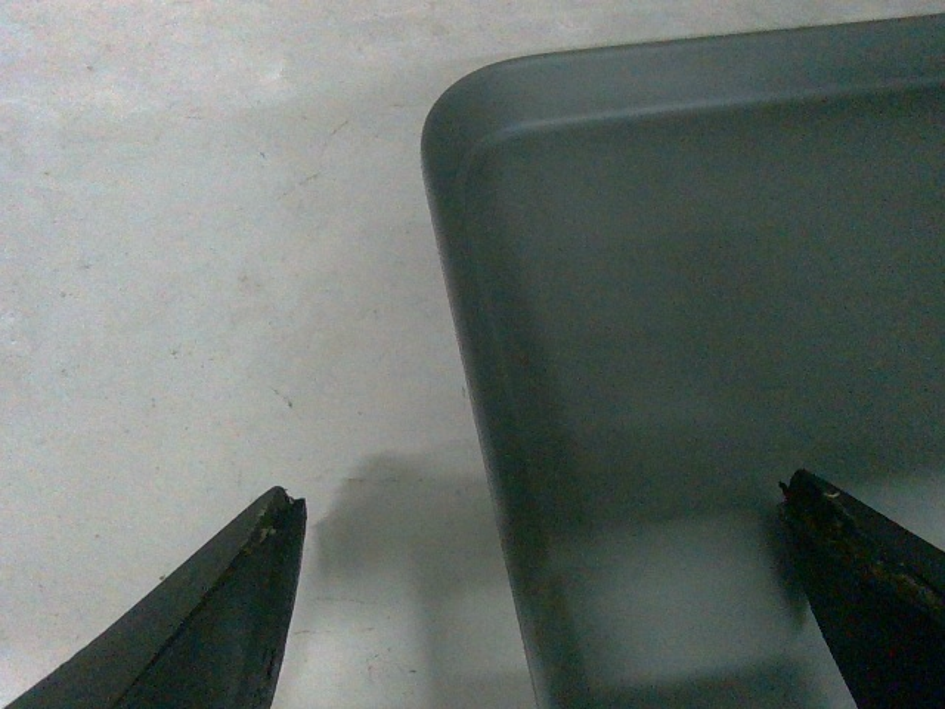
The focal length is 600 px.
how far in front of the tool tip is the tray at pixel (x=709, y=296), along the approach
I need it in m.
0.044 metres.
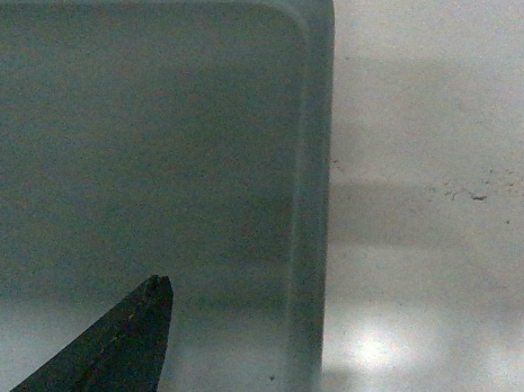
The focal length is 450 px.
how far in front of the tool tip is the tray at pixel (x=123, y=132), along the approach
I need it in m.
0.058 metres.
